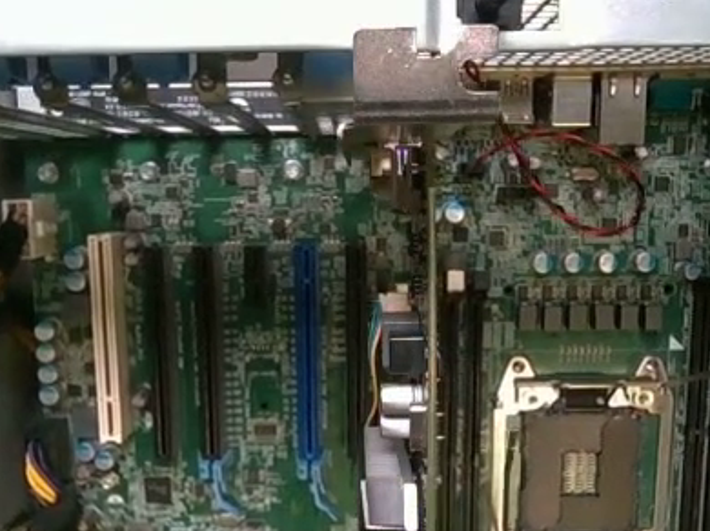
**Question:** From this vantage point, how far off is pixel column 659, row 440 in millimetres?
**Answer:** about 303 mm

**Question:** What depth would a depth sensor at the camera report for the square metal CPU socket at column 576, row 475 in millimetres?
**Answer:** about 304 mm

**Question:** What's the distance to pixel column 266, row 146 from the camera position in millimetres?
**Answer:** about 291 mm

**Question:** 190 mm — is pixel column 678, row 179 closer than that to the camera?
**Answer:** no

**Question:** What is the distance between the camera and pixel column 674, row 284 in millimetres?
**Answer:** about 298 mm

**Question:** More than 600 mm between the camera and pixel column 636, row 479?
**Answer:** no

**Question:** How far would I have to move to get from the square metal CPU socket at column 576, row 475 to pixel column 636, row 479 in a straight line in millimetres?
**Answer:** about 26 mm

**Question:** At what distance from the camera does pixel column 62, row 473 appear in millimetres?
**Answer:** about 291 mm

